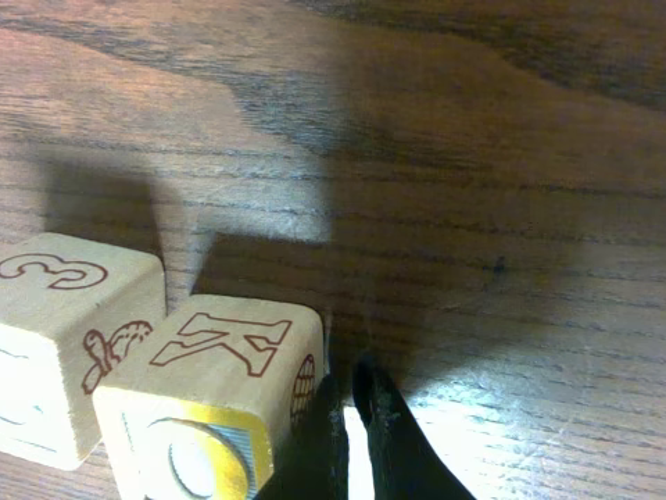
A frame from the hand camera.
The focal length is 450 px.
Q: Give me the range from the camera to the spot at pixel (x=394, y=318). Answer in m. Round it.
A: 0.09 metres
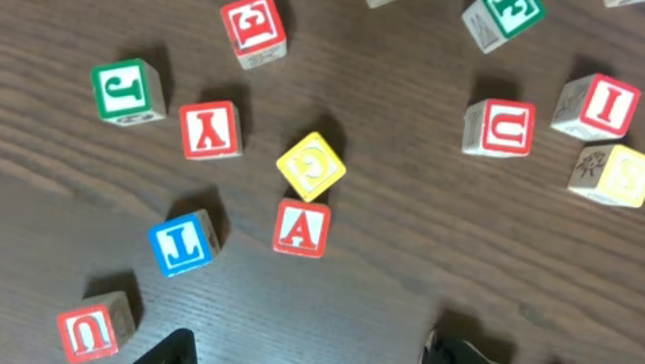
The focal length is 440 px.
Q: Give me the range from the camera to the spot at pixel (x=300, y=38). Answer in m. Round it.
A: 0.28 metres
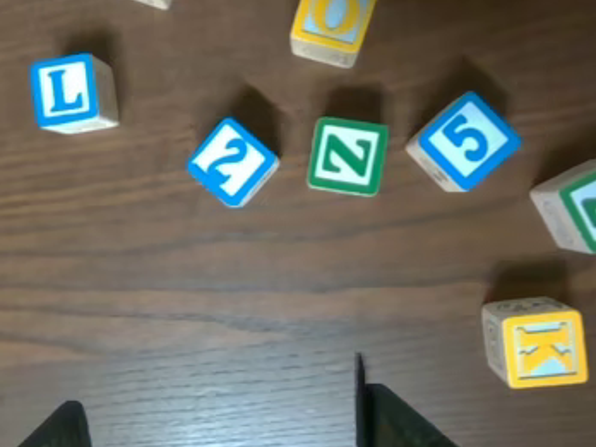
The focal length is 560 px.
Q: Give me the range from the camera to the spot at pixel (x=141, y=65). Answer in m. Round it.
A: 0.27 metres
